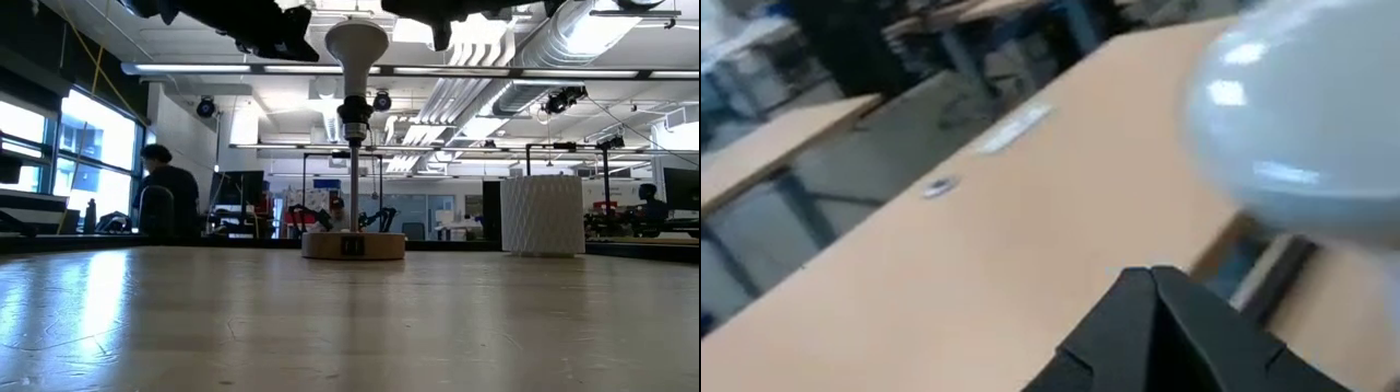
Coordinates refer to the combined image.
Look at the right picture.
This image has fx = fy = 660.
Query: between the point at column 1375, row 320 and the point at column 1015, row 3 which is further from camera
Result: the point at column 1015, row 3
Query: between the point at column 1166, row 34 and the point at column 992, row 43 which is further from camera
Result: the point at column 992, row 43
Query: between the point at column 1093, row 122 and the point at column 1218, row 200 which is further from camera
Result: the point at column 1093, row 122
Query: How much distance separates the camera from the point at column 893, row 30?
Result: approx. 11.8 feet
Query: What distance separates the point at column 1375, row 320 from the point at column 992, row 43?
Result: approx. 10.2 feet
Query: Measure the point at column 1015, row 3 to the point at column 1093, row 122, straight line.
Result: approx. 5.0 feet
Query: how far away is the point at column 893, row 30 from the point at column 1166, row 34
Result: approx. 8.4 feet
